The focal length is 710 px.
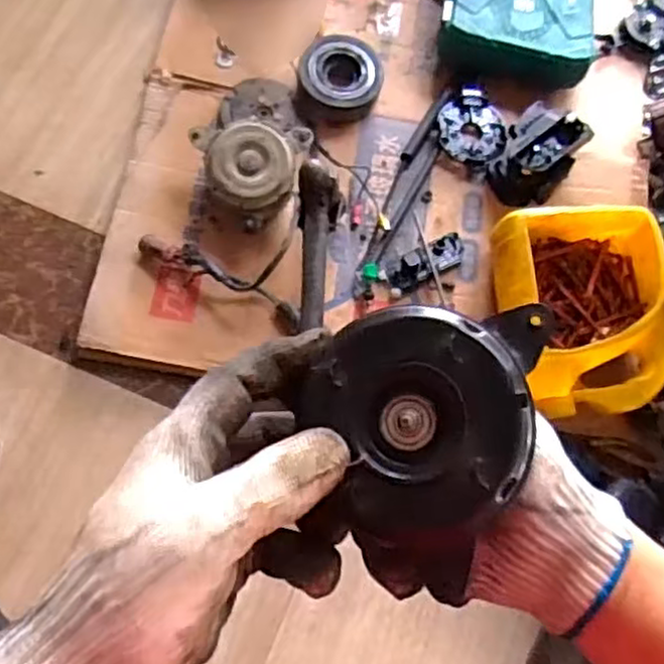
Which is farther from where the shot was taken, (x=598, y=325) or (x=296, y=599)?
(x=598, y=325)

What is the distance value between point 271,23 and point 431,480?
81.4 cm

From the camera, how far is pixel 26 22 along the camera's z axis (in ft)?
3.01

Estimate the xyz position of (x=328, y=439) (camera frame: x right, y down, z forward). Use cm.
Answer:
(-0.1, 3.9, 25.8)

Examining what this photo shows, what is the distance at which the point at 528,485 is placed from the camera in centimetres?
30.2

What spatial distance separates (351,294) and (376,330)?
0.53 meters

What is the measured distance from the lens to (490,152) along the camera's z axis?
0.88m

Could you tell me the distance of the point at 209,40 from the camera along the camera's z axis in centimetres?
90.8

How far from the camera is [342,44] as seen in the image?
2.870 ft

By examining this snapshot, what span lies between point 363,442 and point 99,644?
116 mm

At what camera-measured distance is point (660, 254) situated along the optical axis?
0.77 m

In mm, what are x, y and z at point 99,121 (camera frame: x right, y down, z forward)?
(-286, -258, 874)

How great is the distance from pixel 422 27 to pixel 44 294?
59.2 centimetres

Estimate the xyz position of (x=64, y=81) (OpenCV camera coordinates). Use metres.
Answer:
(-0.335, -0.315, 0.893)

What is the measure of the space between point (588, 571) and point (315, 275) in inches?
19.64

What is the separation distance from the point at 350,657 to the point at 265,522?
0.53 m

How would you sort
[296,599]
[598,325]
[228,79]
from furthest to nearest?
[228,79] > [598,325] > [296,599]

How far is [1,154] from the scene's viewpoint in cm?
85.2

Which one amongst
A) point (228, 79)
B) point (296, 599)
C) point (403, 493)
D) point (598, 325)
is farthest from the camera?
point (228, 79)

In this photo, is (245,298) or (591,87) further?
(591,87)

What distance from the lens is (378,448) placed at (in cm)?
27.8

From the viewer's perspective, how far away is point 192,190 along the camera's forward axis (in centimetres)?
84.5

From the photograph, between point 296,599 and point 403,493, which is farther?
point 296,599
